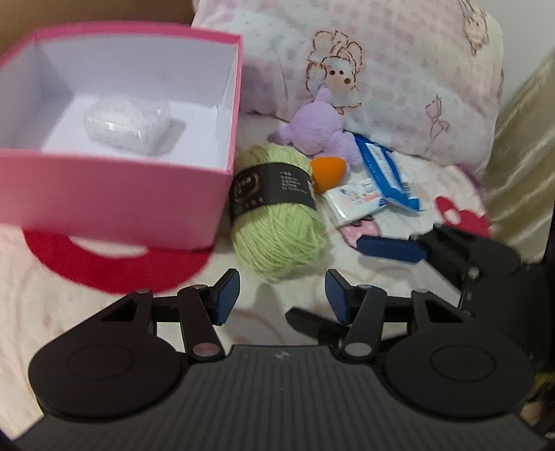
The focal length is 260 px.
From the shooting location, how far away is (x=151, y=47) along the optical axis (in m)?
0.226

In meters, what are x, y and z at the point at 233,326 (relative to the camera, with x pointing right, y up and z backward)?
(-0.036, -0.087, -0.186)

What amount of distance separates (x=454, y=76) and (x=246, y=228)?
45.6 cm

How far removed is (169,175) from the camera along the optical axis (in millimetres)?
130

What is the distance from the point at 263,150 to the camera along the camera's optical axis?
221 millimetres

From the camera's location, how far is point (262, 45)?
0.273m

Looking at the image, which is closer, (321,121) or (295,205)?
(295,205)

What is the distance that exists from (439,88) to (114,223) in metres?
0.497

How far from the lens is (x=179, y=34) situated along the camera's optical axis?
220mm

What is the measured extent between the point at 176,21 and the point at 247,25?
13.8 centimetres

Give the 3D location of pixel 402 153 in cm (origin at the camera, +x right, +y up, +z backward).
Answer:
(21.5, 10.6, -41.1)

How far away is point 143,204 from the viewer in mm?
150

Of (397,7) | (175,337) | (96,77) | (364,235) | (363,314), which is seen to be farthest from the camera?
(397,7)

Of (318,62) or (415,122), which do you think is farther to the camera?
(415,122)

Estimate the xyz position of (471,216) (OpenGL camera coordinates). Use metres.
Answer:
(0.366, -0.005, -0.396)

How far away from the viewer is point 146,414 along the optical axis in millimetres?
36

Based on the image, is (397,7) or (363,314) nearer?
(363,314)

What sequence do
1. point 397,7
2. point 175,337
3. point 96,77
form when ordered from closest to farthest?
point 175,337 < point 96,77 < point 397,7

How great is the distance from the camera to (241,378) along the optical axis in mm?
50

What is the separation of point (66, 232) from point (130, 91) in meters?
0.202

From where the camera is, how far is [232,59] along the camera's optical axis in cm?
25.8

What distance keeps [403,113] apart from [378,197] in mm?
170

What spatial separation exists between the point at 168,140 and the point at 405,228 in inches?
12.44
